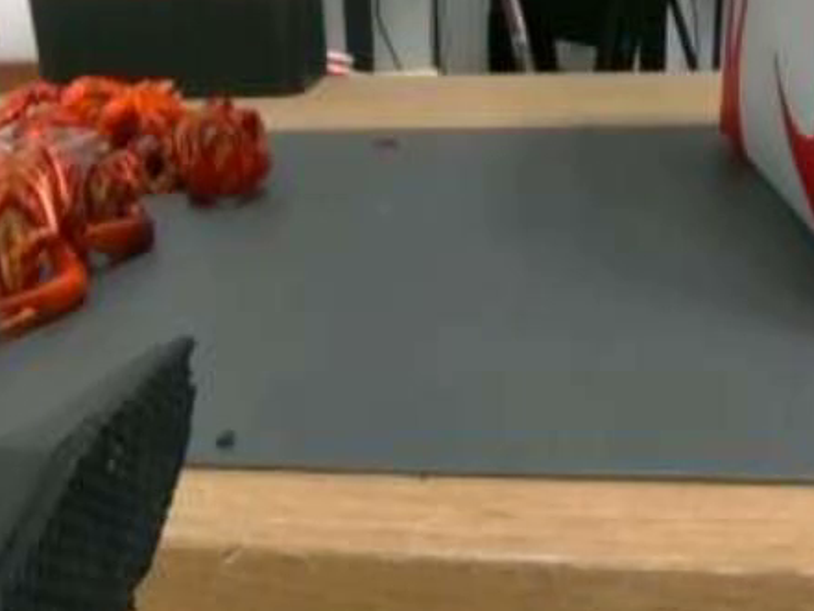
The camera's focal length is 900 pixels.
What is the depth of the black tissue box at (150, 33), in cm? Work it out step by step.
Physical size ≈ 23.9 cm
Endpoints: (35, 33), (323, 33)
Apparent size = 323 - 35 = 288 px
Distance = focal length · physical size / apparent size = 900 · 23.9 / 288 = 74.7 cm
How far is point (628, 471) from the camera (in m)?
0.226
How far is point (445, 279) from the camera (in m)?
0.354
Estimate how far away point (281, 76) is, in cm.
76.5
